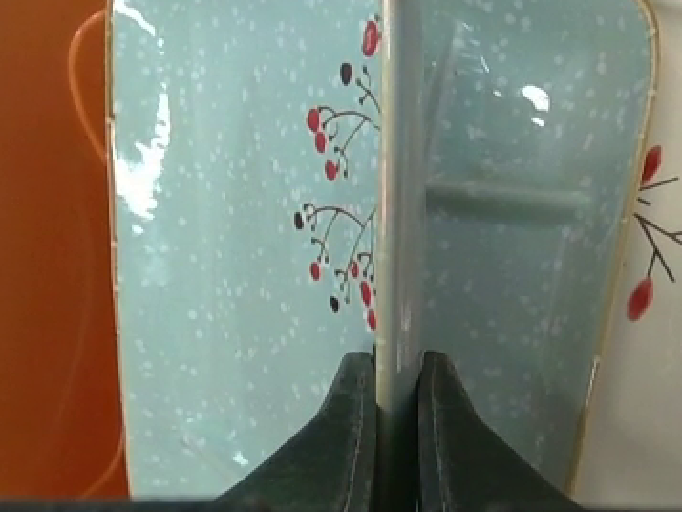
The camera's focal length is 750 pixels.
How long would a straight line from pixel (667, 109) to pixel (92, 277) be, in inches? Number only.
8.9

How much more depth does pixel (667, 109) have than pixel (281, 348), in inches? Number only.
1.5

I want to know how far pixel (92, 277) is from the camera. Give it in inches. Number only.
12.4

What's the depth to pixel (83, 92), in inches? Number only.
11.8

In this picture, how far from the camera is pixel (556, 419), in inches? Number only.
7.6

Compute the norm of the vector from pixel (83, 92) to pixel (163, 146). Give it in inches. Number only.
4.5

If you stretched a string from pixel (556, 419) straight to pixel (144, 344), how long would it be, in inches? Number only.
4.5

